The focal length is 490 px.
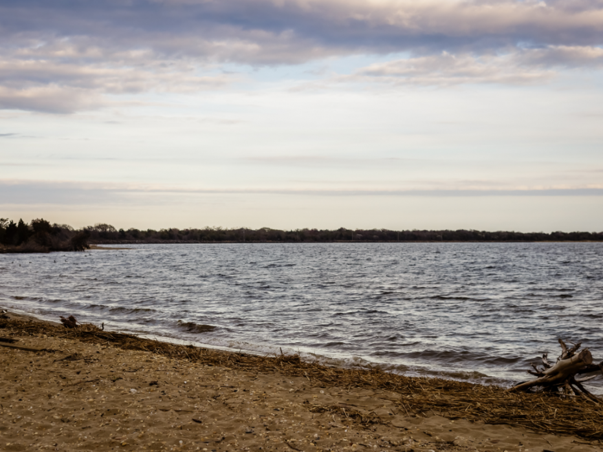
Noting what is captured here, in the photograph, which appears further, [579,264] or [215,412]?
[579,264]

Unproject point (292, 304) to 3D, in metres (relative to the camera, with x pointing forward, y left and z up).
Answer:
(21.94, 0.42, -3.52)

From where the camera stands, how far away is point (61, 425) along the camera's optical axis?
5.93m

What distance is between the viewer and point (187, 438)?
18.7 feet

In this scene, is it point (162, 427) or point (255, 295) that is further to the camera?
point (255, 295)

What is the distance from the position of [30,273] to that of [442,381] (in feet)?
138

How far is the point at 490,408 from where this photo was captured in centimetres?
700

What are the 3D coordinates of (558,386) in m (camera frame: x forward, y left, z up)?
(7.92, -4.12, -2.58)

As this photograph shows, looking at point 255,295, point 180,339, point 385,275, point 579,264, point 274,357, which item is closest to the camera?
point 274,357

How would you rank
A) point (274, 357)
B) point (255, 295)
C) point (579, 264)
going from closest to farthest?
point (274, 357), point (255, 295), point (579, 264)

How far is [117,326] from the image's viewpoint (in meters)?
16.6

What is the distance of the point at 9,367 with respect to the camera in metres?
8.58

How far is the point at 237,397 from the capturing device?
7.41 metres

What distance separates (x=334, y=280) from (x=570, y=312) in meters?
18.2

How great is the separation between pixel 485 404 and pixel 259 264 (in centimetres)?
5489

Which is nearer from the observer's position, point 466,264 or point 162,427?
point 162,427

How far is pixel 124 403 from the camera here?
22.3 feet

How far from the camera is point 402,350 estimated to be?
42.3 ft

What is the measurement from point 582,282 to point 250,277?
24704 mm

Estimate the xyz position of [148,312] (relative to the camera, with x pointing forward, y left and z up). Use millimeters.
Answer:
(19522, 6057, -3441)

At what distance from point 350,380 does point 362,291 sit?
19.6 meters

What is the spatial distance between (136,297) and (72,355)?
15313mm

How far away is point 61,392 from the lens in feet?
23.7
